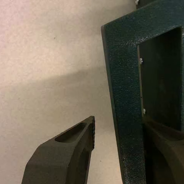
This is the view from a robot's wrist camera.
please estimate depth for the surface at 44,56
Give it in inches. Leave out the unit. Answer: 6.6
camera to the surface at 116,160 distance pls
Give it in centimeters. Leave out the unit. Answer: 21.6
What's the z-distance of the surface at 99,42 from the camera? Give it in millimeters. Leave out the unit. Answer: 167
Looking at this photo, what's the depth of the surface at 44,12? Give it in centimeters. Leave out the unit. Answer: 15.7
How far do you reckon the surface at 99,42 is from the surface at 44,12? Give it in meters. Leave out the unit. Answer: 0.058
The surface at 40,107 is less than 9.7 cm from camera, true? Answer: No
